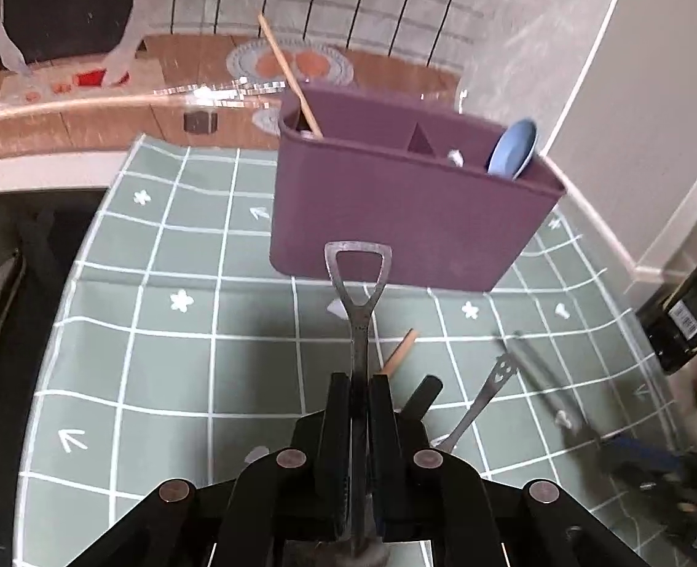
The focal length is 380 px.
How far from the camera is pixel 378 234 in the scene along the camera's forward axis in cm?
22.6

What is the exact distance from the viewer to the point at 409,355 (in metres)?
0.229

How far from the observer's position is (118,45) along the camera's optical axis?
245 millimetres

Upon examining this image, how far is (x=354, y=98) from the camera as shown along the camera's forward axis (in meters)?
0.232

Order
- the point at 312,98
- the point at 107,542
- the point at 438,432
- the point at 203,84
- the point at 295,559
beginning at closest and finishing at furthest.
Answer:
the point at 107,542 < the point at 295,559 < the point at 438,432 < the point at 312,98 < the point at 203,84

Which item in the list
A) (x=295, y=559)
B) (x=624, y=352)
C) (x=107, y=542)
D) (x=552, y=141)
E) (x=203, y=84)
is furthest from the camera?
(x=552, y=141)

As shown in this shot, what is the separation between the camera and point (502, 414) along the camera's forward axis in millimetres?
214

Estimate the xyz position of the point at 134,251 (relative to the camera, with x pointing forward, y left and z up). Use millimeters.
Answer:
(227, 145, 22)

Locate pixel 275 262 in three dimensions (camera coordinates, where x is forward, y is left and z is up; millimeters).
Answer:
(249, 49, 14)

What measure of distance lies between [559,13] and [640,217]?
8.83 inches

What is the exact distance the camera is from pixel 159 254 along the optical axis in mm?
233

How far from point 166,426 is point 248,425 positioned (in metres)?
0.043

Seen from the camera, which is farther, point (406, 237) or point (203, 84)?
point (203, 84)

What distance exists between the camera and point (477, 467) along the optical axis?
18.6 cm

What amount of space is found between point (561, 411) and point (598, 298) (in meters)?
0.133

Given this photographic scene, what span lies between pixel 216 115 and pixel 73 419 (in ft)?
0.919

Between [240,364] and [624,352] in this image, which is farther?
[624,352]

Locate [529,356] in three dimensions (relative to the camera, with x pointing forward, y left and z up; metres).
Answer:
(0.250, -0.132, -0.054)

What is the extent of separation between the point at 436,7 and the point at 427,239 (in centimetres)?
22.8

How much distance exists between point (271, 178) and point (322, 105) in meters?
0.106

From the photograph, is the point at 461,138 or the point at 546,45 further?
the point at 546,45

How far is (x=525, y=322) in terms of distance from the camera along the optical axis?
0.272 metres

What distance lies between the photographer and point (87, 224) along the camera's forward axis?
23.3 centimetres
